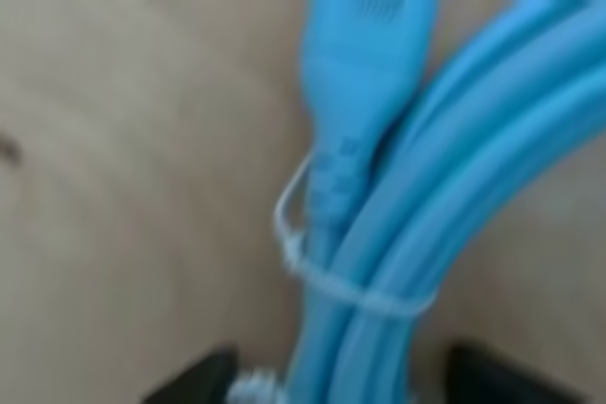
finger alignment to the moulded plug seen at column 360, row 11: right 0 cm, up 6 cm
